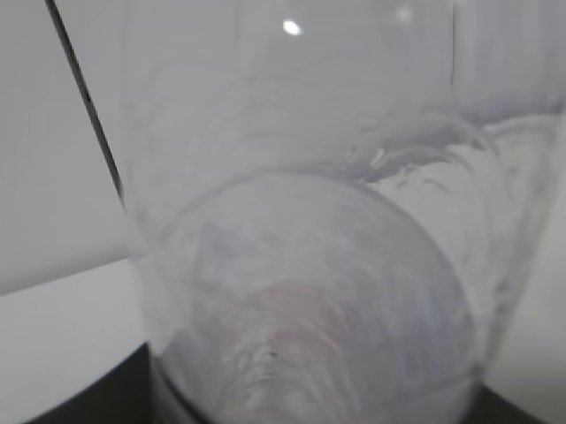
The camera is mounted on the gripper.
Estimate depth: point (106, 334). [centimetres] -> About 32.9 cm.
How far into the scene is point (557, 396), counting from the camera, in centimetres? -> Somewhere near 23.8 cm.
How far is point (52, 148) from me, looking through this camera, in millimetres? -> Roughly 374 mm from the viewpoint.
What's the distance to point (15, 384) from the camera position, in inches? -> I'd estimate 11.6 in.
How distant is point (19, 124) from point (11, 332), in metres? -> About 0.167 m apart.
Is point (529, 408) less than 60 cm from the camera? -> Yep.
